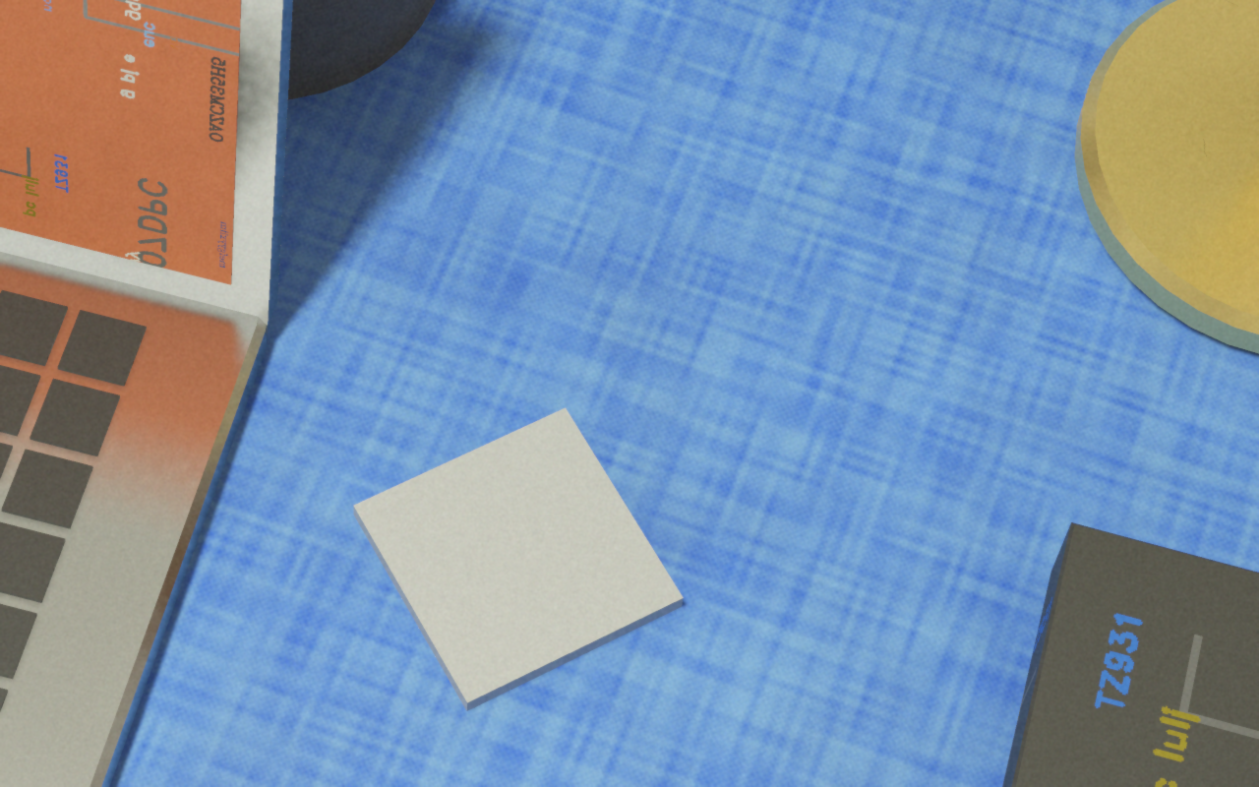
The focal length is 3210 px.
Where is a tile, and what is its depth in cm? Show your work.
Location: (516, 558)
Opposite edges: (408, 609), (625, 503)
Span in the image = √((625 - 408)² + (609 - 503)²) = 242 px
Actual span ≈ 5.6 cm
Depth = focal length · actual span / span in the image = 3210 · 5.6 / 242 = 74.3 cm
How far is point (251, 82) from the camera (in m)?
0.691
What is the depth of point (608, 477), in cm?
73.9
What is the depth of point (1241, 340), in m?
0.767
